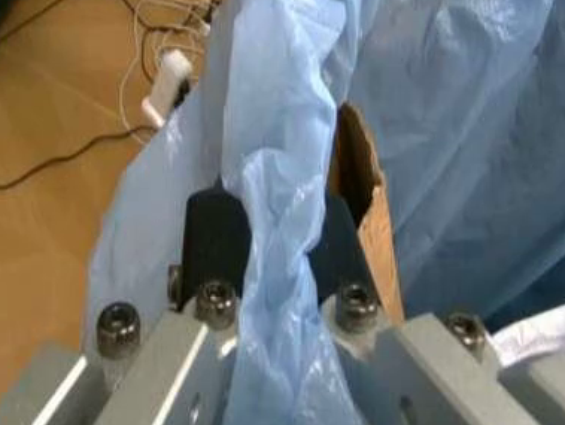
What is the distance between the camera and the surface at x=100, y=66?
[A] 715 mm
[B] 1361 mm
[B] 1361 mm

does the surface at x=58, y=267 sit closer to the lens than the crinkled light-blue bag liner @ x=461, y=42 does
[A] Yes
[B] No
[B] No

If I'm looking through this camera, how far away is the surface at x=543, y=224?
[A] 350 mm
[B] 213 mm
[B] 213 mm

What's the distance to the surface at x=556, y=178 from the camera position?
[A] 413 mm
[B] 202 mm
[B] 202 mm

